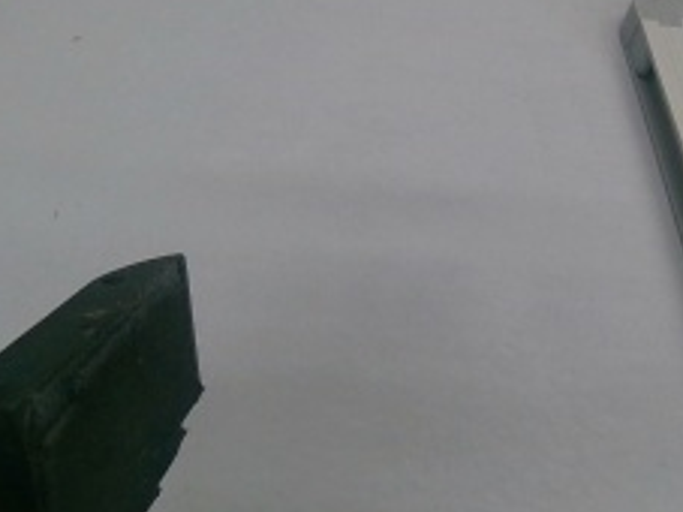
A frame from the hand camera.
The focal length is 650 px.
please estimate depth for the point at (368, 393)
[cm]
Answer:
around 14.8 cm
Need the farther of the point at (621, 492) and the point at (67, 134) from the camera.
Answer:
the point at (67, 134)
Need depth of the point at (681, 149) from the camera. [cm]
Answer:
around 18.5 cm
